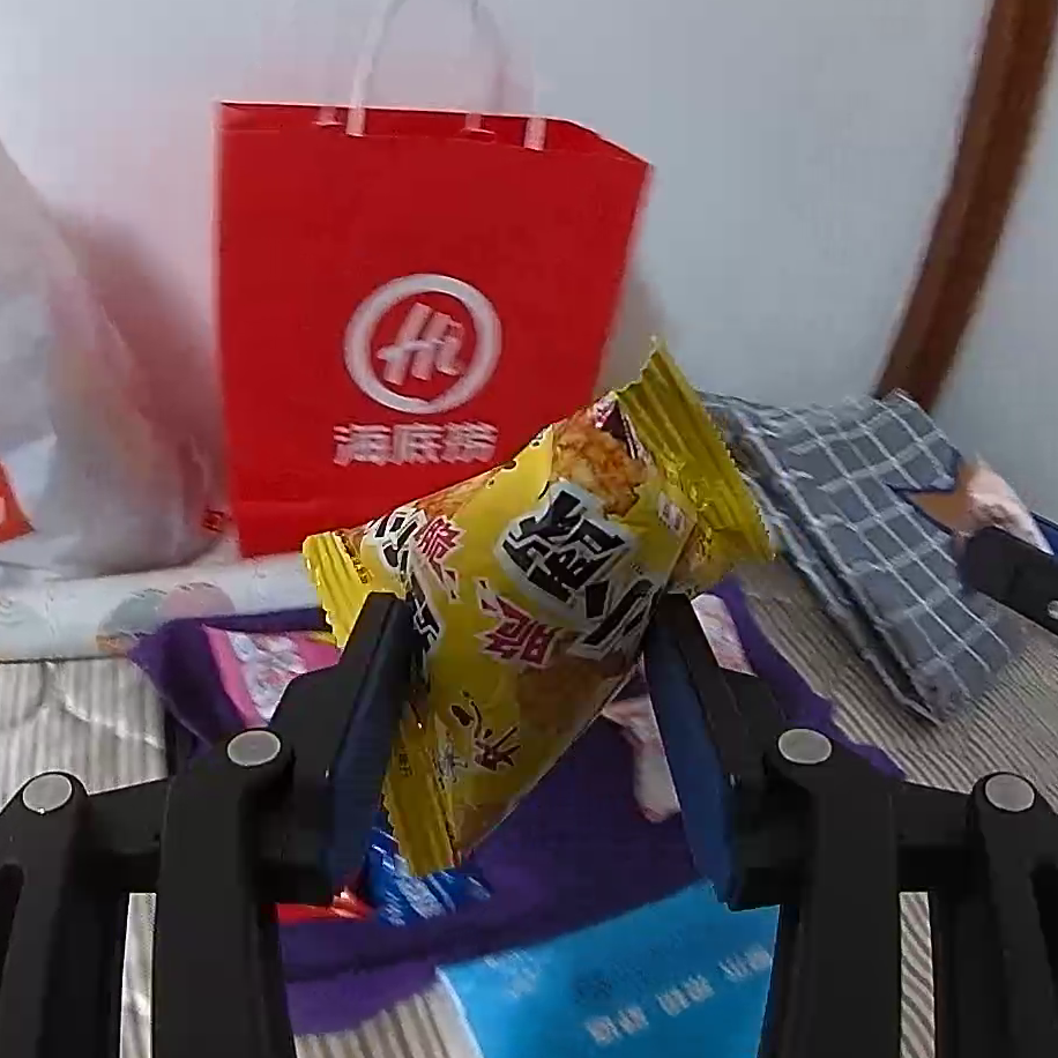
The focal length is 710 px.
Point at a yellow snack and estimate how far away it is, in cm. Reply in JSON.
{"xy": [535, 570], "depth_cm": 10.7}
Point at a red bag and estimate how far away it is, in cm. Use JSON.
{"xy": [419, 273], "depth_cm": 36.6}
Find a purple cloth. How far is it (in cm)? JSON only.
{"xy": [573, 857], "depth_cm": 29.5}
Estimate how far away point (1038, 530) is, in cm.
18.1
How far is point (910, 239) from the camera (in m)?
0.652
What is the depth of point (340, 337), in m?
0.371
